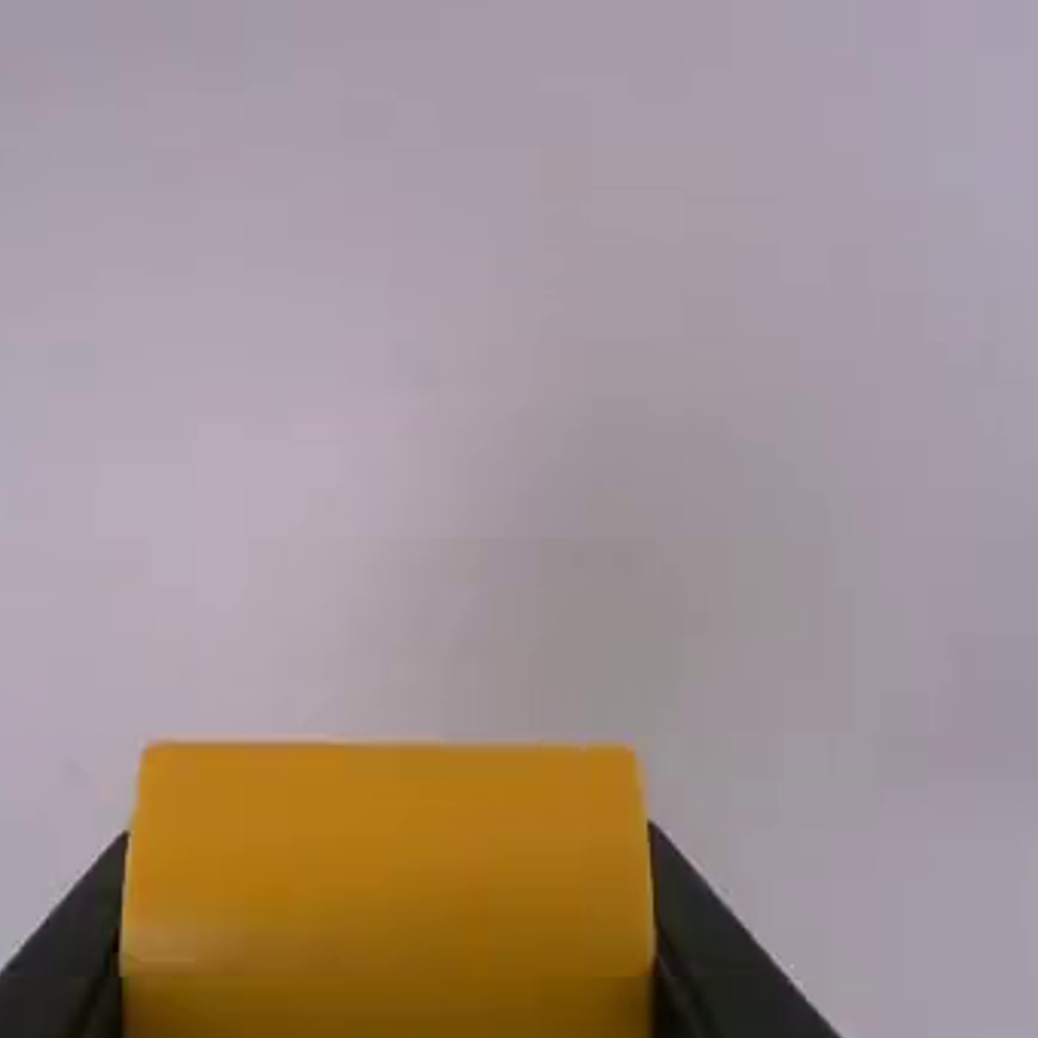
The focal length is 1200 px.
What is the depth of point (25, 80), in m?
0.203
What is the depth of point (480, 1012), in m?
0.073
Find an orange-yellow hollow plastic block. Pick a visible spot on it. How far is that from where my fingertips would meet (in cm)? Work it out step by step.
Where the fingertips would meet: pixel (403, 892), depth: about 9.5 cm
Orange-yellow hollow plastic block: pixel (386, 944), depth: about 7.4 cm
Ahead = object depth - fingertip depth = 7.4 - 9.5 = -2.1 cm
Right of the fingertips: about -0.1 cm
Down from the fingertips: about -0.4 cm
Total distance = sqrt(ahead^2 + right^2 + down^2) = sqrt((-2.1)^2 + (-0.1)^2 + (-0.4)^2) = 2.1 cm
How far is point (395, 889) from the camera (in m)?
0.076
